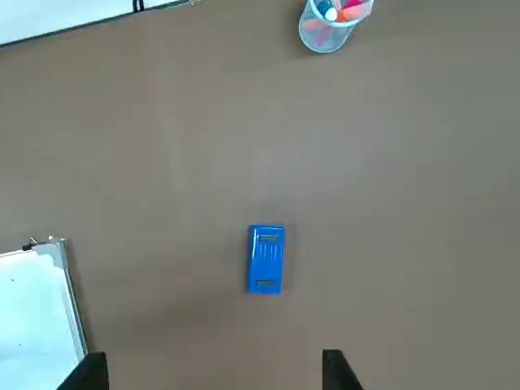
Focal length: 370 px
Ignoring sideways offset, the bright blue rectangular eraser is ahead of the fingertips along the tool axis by 409 millimetres.
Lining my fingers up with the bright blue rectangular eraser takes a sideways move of 52 millimetres right.
